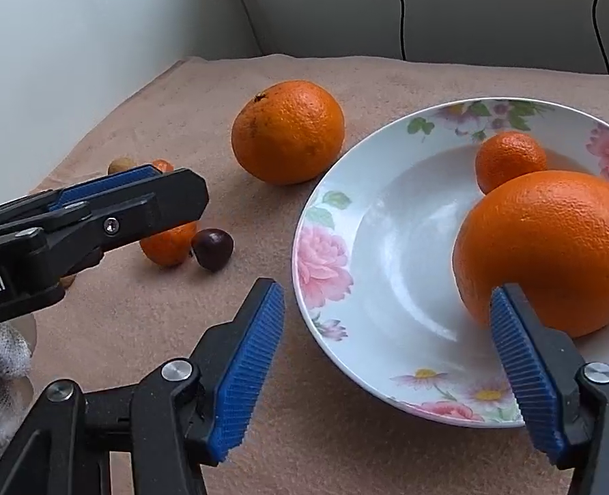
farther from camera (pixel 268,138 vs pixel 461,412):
pixel 268,138
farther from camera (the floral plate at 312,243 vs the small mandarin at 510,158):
floral plate
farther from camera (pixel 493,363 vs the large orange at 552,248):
pixel 493,363
